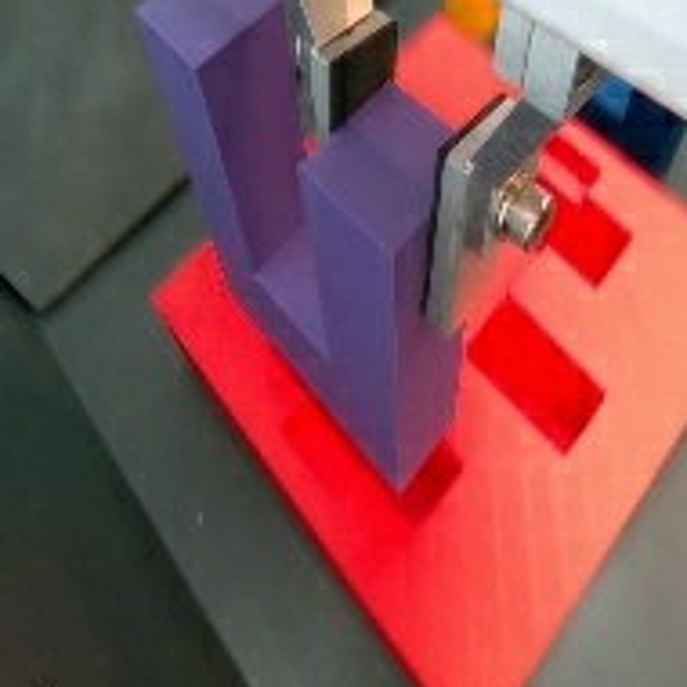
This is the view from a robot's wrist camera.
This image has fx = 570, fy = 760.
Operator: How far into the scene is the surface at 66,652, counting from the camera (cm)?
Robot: 20.6
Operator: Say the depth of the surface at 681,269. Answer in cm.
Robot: 28.4
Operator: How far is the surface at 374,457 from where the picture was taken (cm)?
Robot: 20.4
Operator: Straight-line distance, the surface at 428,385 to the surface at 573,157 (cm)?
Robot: 20.6
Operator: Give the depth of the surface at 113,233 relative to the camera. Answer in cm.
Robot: 39.1
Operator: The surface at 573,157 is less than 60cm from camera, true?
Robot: yes
